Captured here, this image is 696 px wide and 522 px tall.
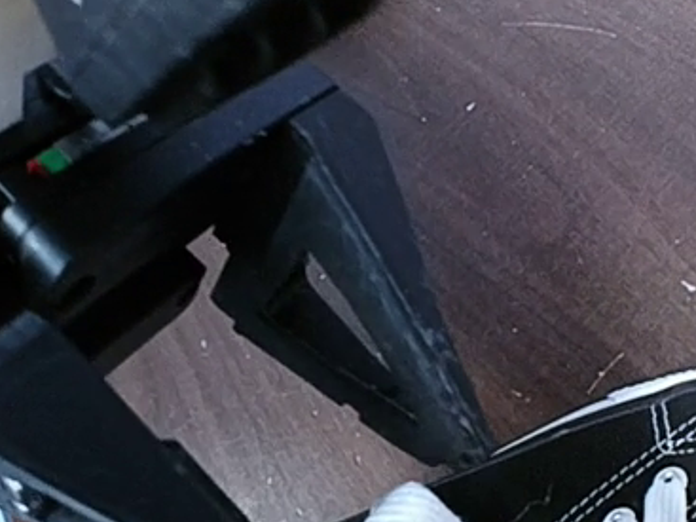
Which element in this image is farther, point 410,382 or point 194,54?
point 410,382

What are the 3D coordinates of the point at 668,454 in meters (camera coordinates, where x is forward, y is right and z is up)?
(0.152, 0.086, -0.048)

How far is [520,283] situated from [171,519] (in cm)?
17.3

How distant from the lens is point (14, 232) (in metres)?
0.087

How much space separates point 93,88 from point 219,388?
0.208 metres

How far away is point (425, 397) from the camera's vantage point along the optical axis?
125mm

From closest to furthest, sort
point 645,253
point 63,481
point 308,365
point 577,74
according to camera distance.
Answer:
point 63,481
point 308,365
point 645,253
point 577,74

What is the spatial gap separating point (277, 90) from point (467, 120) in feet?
0.552

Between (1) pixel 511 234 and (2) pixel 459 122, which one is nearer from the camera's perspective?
(1) pixel 511 234

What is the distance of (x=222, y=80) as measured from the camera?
0.066m

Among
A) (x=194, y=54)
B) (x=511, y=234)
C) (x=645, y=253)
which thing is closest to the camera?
(x=194, y=54)

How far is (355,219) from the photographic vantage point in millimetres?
118

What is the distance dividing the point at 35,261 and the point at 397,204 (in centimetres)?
6.8

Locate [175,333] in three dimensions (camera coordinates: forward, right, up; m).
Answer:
(0.277, -0.076, -0.032)

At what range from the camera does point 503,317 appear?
0.226 metres

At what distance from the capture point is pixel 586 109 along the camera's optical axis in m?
0.254

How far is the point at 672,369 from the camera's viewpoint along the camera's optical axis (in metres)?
0.195

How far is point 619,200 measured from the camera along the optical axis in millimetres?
231

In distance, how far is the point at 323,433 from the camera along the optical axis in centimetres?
23.0

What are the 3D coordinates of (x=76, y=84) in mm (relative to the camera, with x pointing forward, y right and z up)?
(61, -28, 19)

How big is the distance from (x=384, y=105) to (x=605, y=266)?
129 mm

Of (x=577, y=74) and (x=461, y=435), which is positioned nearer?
(x=461, y=435)
